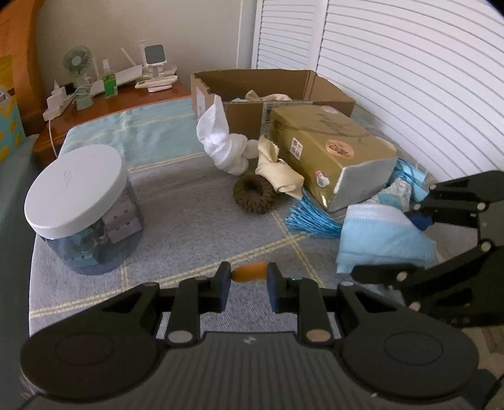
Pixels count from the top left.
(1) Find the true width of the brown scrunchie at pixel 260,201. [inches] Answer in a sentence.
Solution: Edge to edge, the brown scrunchie at pixel 260,201 spans 1.6 in.
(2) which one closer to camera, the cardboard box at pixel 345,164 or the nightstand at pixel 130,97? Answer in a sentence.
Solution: Checking the cardboard box at pixel 345,164 against the nightstand at pixel 130,97, the one with less depth is the cardboard box.
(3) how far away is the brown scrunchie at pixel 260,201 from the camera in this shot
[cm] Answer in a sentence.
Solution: The estimated depth of the brown scrunchie at pixel 260,201 from the camera is 21.6 cm.
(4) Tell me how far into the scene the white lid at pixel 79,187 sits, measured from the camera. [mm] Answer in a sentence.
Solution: The white lid at pixel 79,187 appears at a camera distance of 138 mm.
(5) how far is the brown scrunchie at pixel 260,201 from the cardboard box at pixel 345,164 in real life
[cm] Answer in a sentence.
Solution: A straight line from the cardboard box at pixel 345,164 to the brown scrunchie at pixel 260,201 would be 8.4 cm long.
